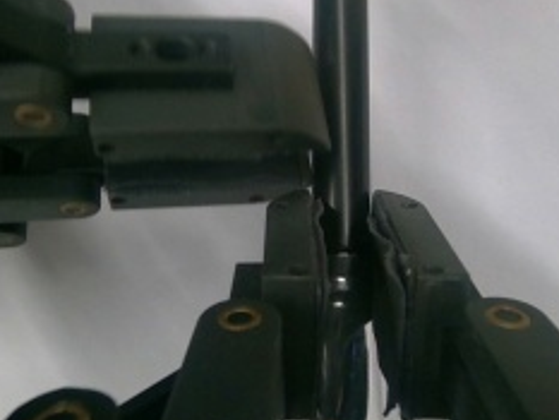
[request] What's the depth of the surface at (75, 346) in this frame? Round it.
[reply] ~15 cm
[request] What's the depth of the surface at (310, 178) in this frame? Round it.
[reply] ~9 cm
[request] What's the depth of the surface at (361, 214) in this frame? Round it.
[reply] ~9 cm
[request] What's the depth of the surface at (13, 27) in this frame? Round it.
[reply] ~8 cm
